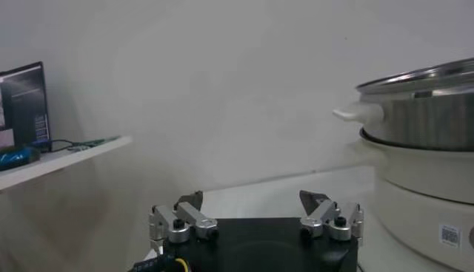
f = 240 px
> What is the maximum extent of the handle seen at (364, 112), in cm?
6.8 centimeters
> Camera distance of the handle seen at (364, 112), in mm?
304 millimeters
